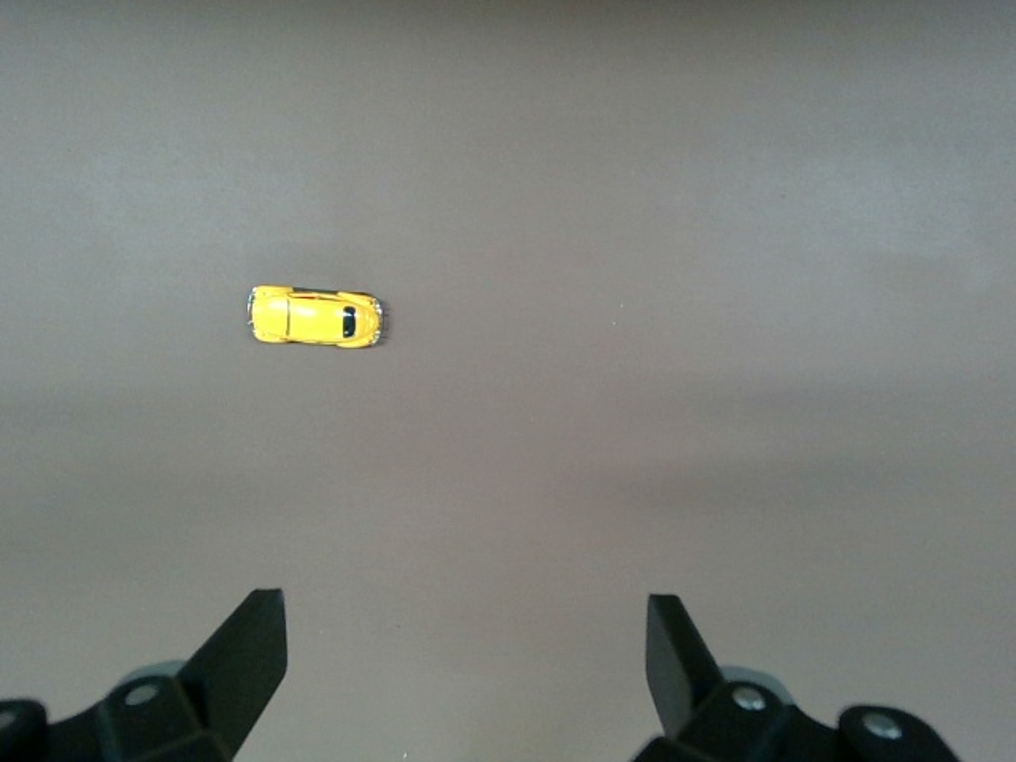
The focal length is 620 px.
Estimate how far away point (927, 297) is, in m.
0.537
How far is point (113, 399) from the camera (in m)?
0.538
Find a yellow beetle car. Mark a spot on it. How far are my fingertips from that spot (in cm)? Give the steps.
Where the fingertips would meet: pixel (471, 607), depth ≈ 16.4 cm
Yellow beetle car: pixel (283, 313), depth ≈ 49.7 cm
Forward = object depth - fingertip depth = 49.7 - 16.4 = 33.3 cm
Right of the fingertips ≈ -17.5 cm
Down from the fingertips ≈ -11.6 cm
Straight-line distance = sqrt(forward^2 + right^2 + down^2) = sqrt(33.3^2 + (-17.5)^2 + (-11.6)^2) = 39.4 cm
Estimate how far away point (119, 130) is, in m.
0.502
